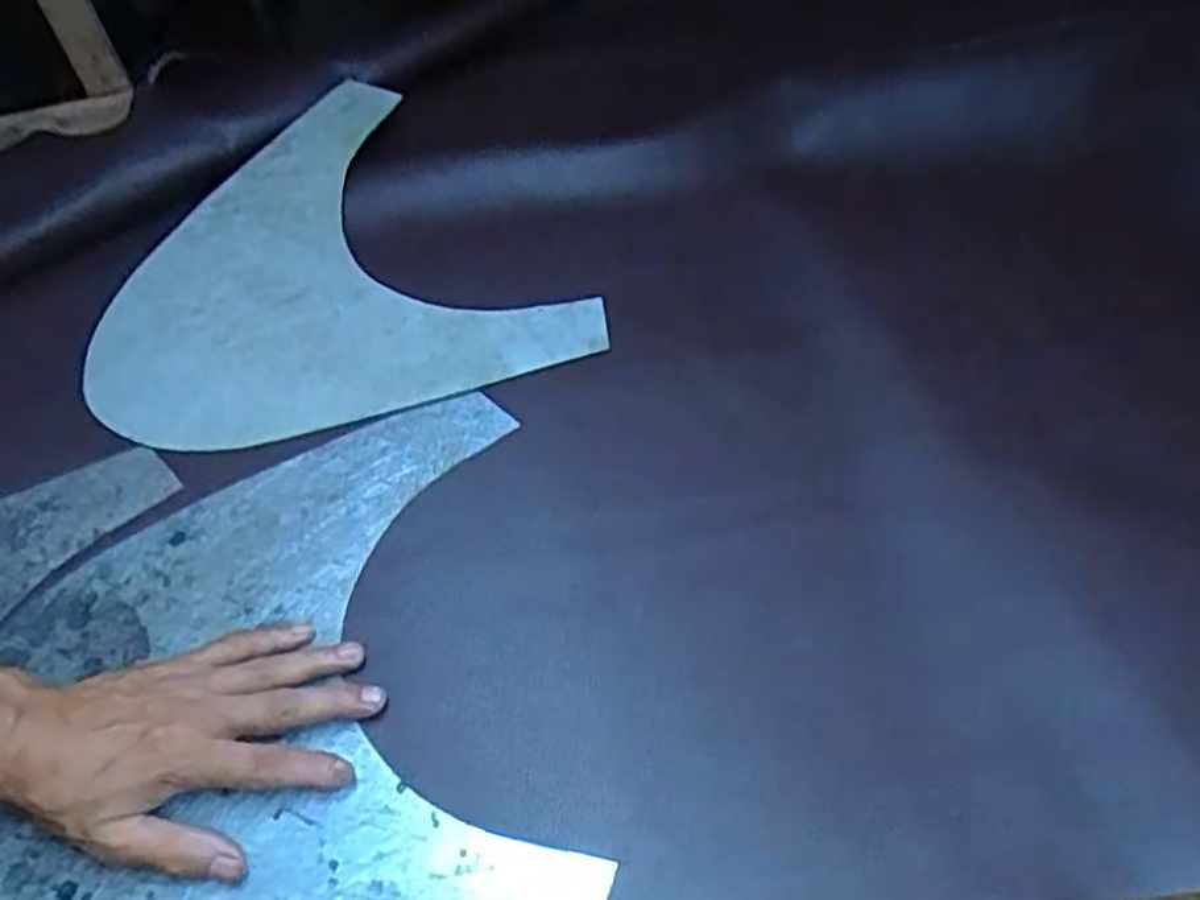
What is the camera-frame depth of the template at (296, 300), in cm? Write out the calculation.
Edges: (88, 403), (399, 95)
Real size across the line of sight ~ 32.2 cm
Size in pixels = sqrt((399 - 88)**2 + (403 - 95)**2) = 438 px
Focal length ~ 890 px
Distance from the camera = focal length * real size / size in pixels = 890 * 32.2 / 438 = 65.4 cm
